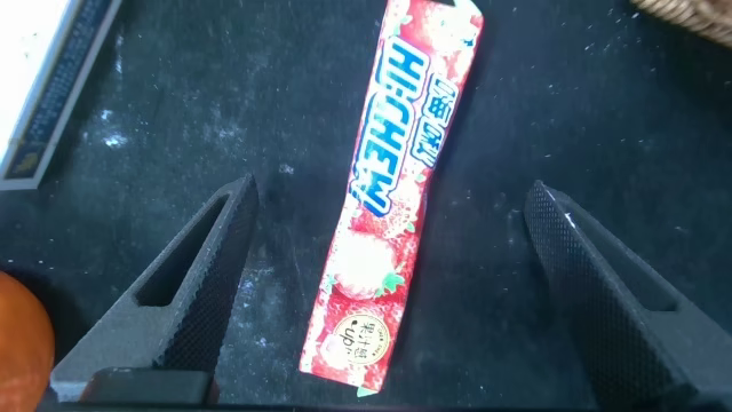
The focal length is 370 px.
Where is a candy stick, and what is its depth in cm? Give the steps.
Pixel: (394, 196)
Opposite edges: (347, 181), (426, 201)
Size in the image = sqrt((426 - 347)^2 + (201 - 181)^2) = 81 px
True size ≈ 2.6 cm
Depth = focal length * true size / size in the image = 370 * 2.6 / 81 = 11.9 cm
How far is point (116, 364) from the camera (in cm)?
7.0
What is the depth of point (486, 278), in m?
0.136
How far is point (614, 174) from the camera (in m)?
0.129
